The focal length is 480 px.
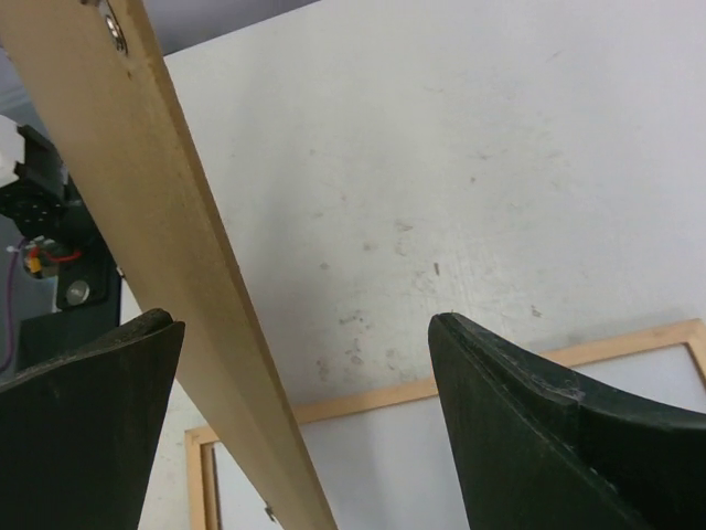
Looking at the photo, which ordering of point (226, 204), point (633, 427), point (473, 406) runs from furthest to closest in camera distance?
1. point (226, 204)
2. point (473, 406)
3. point (633, 427)

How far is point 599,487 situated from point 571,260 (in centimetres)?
39.7

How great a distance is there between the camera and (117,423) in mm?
101

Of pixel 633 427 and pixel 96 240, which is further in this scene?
pixel 96 240

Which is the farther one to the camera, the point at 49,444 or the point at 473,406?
the point at 473,406

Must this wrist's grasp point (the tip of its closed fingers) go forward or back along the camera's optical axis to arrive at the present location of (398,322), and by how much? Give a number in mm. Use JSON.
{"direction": "forward", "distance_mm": 298}

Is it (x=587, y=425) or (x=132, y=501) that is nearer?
(x=587, y=425)

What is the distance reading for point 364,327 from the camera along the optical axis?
0.452 meters

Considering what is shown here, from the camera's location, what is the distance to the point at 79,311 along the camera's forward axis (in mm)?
527

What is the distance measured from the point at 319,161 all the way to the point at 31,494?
0.482 m

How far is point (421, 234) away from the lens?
0.471m

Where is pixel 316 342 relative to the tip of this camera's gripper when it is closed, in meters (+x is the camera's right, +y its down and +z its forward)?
(-0.020, 0.056, 0.308)

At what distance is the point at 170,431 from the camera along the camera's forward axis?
457 millimetres

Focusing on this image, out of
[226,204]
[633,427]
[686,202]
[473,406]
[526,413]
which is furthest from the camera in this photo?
[226,204]

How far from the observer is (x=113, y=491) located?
9.9 cm

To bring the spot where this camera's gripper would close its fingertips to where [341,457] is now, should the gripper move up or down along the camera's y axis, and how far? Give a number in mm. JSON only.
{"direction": "down", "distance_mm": 149}

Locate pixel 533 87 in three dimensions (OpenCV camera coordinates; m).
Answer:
(0.181, -0.179, 0.499)

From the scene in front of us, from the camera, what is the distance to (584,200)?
0.447 meters

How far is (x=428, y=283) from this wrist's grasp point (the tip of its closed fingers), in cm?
31.6

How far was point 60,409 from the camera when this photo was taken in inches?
3.03

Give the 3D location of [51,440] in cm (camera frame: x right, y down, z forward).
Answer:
(-5.0, 2.9, 7.4)

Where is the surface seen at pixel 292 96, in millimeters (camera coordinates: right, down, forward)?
(-73, -201, 568)

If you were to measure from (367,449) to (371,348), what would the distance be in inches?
3.45

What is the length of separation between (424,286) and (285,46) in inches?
14.31

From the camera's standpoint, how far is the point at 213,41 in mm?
634

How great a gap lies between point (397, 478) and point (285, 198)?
29.9 centimetres

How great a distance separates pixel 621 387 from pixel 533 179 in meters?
0.196
